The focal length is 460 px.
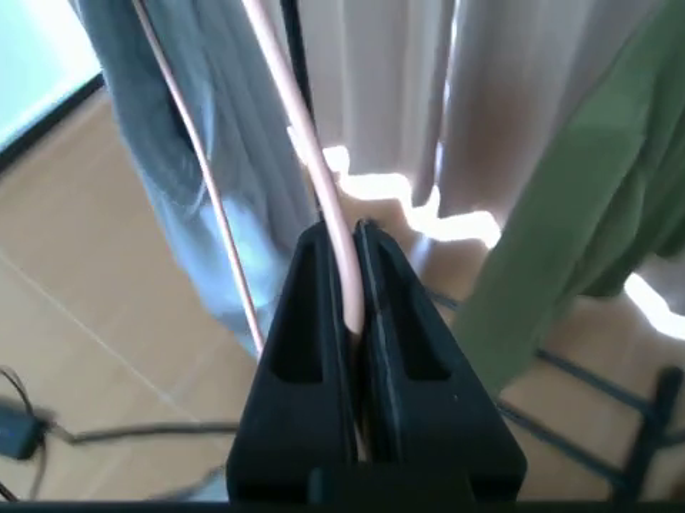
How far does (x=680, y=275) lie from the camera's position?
995mm

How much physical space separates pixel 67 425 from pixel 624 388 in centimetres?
131.4

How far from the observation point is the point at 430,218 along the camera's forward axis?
1.17 meters

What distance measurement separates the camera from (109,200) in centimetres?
140.1

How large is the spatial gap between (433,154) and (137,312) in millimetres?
868

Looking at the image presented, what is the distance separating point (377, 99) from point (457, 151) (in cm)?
19.4

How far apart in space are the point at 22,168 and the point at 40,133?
0.15 metres

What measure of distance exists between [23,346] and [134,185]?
1.865 feet

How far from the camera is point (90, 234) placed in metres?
1.35

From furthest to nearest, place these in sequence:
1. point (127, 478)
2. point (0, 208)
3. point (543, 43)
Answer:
point (0, 208), point (127, 478), point (543, 43)

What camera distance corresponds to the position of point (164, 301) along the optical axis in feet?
4.01

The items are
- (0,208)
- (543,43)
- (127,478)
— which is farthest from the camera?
(0,208)

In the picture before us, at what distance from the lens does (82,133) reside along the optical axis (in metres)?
1.54

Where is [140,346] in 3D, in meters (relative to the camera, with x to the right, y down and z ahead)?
(-0.533, 0.239, 1.174)

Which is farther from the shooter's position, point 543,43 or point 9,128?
point 9,128

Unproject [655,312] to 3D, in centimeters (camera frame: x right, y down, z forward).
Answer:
(71.5, 12.9, 109.3)

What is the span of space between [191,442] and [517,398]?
2.455 feet

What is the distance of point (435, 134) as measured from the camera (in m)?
0.92

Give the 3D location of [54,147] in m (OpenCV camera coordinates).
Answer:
(-1.010, -0.384, 1.534)

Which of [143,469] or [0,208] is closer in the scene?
[143,469]

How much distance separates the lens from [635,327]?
1.09m

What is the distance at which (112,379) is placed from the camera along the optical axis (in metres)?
1.14

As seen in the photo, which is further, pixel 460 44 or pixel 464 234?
pixel 464 234
